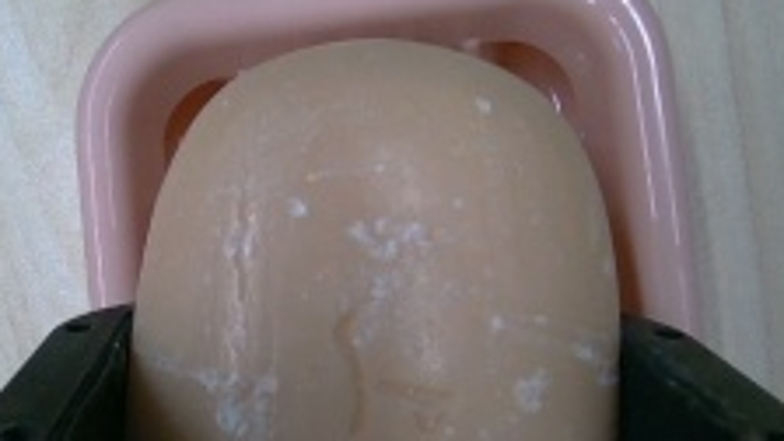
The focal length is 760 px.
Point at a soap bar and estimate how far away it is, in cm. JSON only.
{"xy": [372, 397], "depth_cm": 7.5}
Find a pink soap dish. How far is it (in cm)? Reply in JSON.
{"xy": [526, 5], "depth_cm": 10.5}
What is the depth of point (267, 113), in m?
0.08
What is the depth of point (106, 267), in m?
0.11
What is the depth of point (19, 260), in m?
0.15
